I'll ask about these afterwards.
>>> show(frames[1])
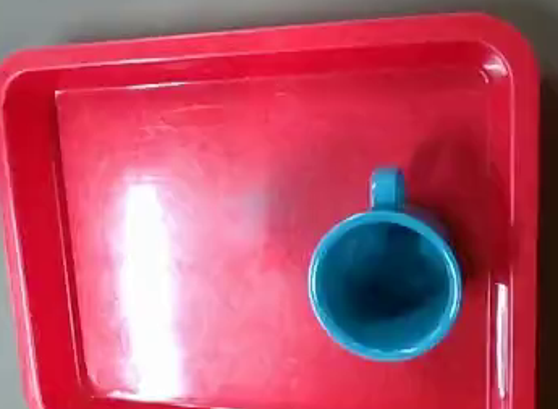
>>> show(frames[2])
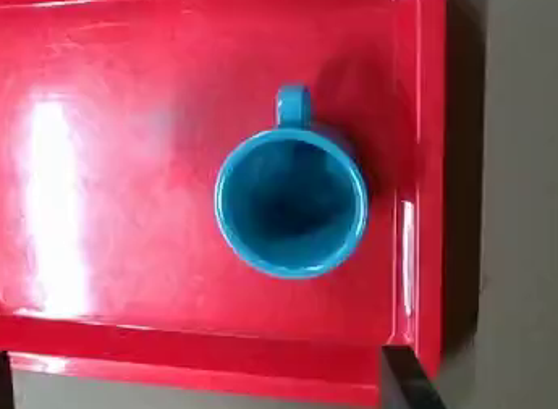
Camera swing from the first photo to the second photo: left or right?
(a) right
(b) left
(a)
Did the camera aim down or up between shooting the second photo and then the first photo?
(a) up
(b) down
(a)
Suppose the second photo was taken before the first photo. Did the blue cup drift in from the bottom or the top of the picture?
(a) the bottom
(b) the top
(b)
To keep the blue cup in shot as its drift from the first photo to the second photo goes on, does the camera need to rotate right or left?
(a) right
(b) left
(b)
